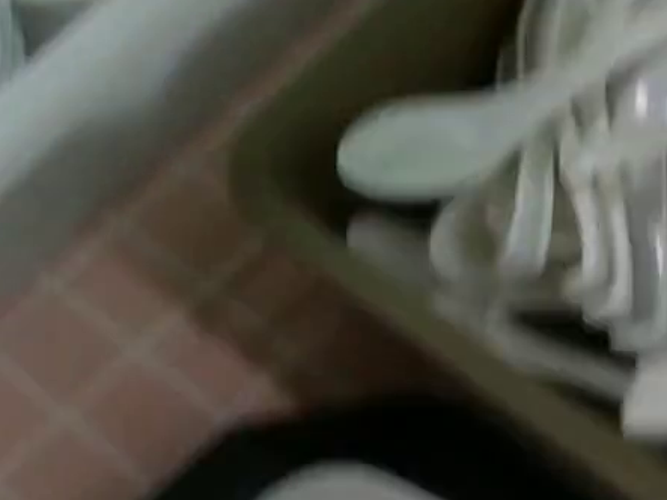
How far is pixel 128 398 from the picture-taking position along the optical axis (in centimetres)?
50.6

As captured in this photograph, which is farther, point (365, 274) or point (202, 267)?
point (202, 267)

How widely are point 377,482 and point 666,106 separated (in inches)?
6.21

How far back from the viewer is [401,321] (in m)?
0.425

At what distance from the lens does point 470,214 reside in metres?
0.460

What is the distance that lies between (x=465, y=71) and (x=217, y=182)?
0.356 feet

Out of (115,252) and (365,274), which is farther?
(115,252)

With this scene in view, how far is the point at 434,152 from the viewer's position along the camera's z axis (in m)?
0.463

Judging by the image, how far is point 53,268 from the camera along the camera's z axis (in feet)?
1.735

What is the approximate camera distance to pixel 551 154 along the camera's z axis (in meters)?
0.469

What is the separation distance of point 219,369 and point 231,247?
0.171 feet

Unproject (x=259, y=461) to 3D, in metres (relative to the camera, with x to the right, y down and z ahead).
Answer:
(-0.025, 0.074, 0.478)

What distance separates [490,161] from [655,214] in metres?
0.054

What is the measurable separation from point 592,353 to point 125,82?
0.582ft

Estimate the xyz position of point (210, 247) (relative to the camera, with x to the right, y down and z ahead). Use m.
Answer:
(-0.048, -0.001, 0.536)

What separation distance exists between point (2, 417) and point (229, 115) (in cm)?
15.5

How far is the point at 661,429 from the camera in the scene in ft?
1.442

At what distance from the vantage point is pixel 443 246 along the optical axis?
0.461 meters

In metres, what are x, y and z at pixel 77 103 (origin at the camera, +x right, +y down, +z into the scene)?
(-0.076, -0.044, 0.406)

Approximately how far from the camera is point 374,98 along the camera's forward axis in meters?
0.473
